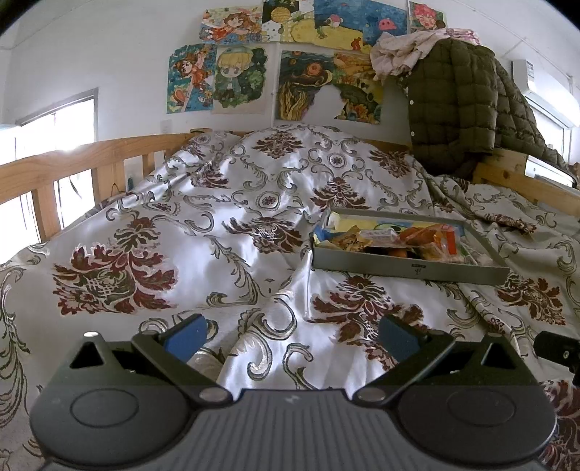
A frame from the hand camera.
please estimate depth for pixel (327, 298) Approximately 345 mm.
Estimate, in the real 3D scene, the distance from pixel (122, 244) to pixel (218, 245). Approximately 135 mm.
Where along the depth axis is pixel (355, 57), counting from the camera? Approximately 1058 mm.
